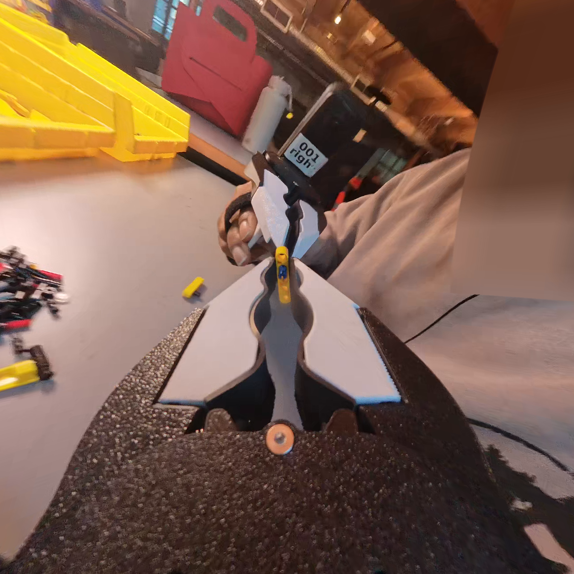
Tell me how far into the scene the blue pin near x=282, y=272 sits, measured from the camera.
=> 6 in
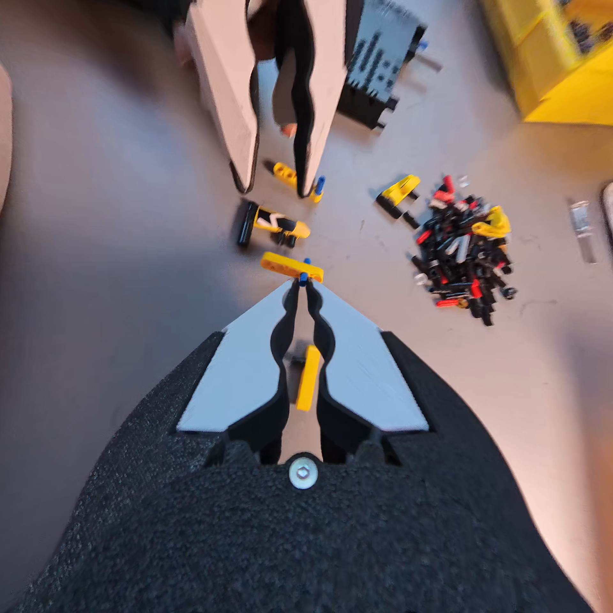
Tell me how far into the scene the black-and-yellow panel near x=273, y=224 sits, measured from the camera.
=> 7 in
